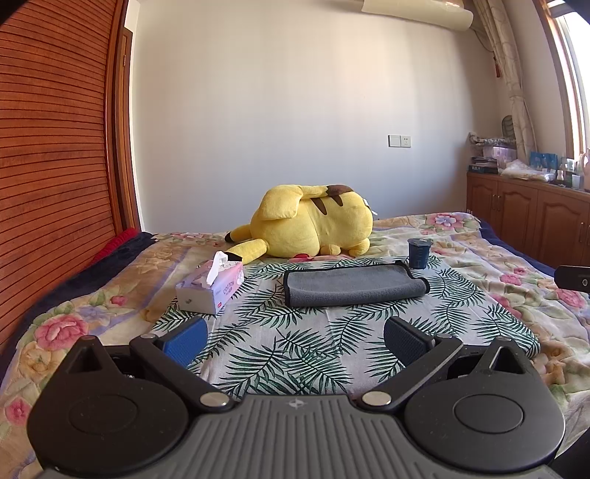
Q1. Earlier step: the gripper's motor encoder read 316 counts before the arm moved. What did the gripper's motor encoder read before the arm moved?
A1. It read 316 counts.

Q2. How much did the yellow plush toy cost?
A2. The photo doesn't show its price, so I can't tell.

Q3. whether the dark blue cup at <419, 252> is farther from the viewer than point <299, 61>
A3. no

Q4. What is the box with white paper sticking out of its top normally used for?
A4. It holds tissues and lets you pull them out one at a time.

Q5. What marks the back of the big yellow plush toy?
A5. Dark brown stripes

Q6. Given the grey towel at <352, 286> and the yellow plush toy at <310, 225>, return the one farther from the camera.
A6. the yellow plush toy

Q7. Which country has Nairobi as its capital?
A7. Nairobi is the capital of Kenya.

